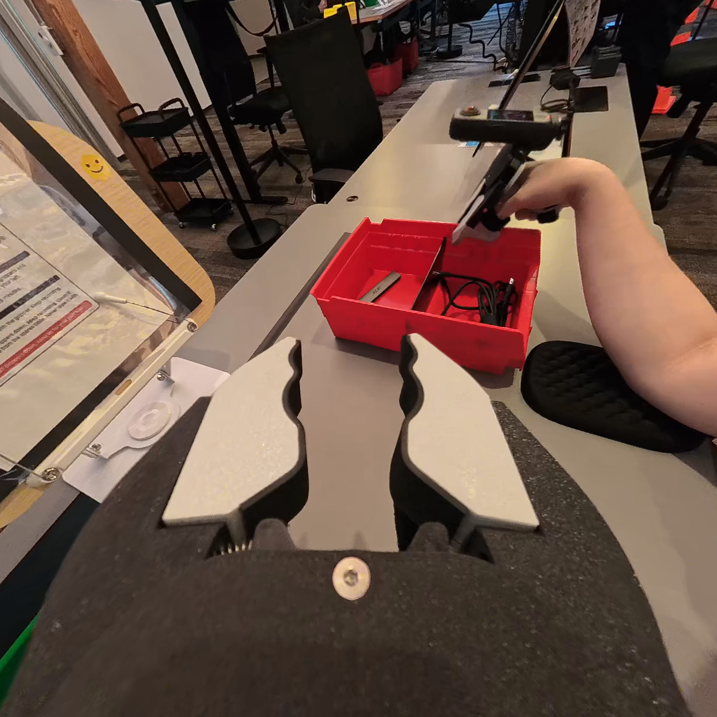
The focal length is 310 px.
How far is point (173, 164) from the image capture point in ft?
7.172

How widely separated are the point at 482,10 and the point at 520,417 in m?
1.931

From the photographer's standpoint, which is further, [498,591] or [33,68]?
[33,68]

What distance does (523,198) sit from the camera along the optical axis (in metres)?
0.395

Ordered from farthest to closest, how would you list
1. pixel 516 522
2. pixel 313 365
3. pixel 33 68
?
pixel 33 68 → pixel 313 365 → pixel 516 522

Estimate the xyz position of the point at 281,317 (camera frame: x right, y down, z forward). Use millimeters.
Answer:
(-142, -75, 575)

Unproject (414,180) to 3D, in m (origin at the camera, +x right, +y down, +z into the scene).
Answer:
(0.163, -0.518, 0.912)

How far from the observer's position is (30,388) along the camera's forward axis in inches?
10.95

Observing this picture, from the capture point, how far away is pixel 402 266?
1.950 feet

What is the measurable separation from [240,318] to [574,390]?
54.5cm

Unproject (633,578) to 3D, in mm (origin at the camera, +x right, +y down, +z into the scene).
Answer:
(47, 38, 54)

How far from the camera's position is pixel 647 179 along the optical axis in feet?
6.104

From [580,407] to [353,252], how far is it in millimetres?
401

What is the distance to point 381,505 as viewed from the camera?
1.159 ft

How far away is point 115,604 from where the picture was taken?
49 millimetres

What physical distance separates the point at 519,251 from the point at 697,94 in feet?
6.347

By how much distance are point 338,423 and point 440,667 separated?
39.0 centimetres

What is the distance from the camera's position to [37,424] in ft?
0.919

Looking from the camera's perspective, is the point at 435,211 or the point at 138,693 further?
the point at 435,211

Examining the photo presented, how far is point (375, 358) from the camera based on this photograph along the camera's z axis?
48.5 cm

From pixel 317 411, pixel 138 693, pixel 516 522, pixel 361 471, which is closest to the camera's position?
pixel 138 693

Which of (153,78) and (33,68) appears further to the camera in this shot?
(153,78)

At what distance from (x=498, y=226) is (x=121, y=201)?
47.3 cm
